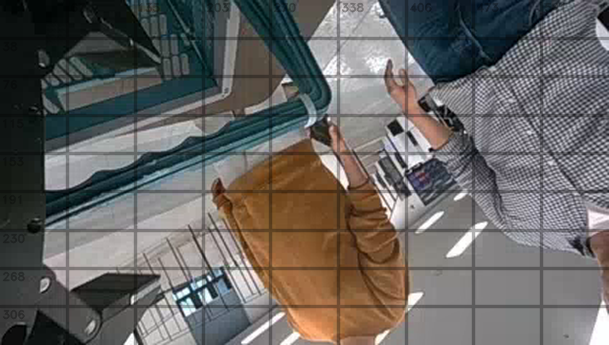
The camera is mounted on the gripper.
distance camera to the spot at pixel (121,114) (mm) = 292
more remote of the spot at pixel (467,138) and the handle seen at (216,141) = spot at pixel (467,138)
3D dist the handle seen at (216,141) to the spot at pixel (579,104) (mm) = 799
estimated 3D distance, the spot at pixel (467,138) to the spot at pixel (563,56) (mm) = 312
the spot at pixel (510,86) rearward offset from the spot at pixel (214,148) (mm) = 556
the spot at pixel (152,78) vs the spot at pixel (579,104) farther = spot at pixel (579,104)
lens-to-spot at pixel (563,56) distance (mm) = 652
